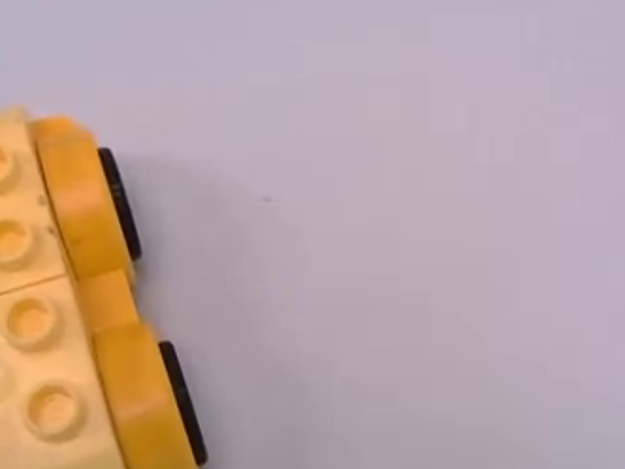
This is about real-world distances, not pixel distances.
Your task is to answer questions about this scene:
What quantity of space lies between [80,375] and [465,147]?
0.12m

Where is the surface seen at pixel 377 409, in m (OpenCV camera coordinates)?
(0.015, 0.041, 0.171)

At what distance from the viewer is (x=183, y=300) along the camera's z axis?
0.18m

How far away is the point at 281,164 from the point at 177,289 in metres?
0.04

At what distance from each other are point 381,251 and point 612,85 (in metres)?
0.09

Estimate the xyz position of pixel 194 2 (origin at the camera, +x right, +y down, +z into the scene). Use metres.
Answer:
(-0.034, -0.067, 0.214)

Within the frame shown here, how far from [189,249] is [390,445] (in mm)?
67

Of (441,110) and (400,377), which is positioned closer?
(400,377)

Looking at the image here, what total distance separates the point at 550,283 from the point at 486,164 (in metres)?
0.04

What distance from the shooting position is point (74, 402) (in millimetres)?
126

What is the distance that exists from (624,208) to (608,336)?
39 millimetres

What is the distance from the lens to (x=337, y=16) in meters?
0.22

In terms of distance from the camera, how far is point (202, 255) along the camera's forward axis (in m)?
0.18

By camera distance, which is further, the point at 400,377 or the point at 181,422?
the point at 400,377

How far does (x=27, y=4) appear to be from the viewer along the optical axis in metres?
0.21

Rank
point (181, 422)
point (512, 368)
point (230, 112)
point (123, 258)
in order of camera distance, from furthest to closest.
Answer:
1. point (230, 112)
2. point (512, 368)
3. point (123, 258)
4. point (181, 422)

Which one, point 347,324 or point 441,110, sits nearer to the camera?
point 347,324

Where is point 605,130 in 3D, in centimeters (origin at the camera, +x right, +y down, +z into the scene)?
(8.5, -3.0, 21.2)

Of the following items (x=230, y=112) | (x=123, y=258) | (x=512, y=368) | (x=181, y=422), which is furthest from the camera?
(x=230, y=112)

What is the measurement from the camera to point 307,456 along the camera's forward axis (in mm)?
165

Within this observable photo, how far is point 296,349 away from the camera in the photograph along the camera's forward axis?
0.574ft

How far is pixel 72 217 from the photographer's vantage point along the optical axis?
15.0 centimetres

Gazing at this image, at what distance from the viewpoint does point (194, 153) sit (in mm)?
194
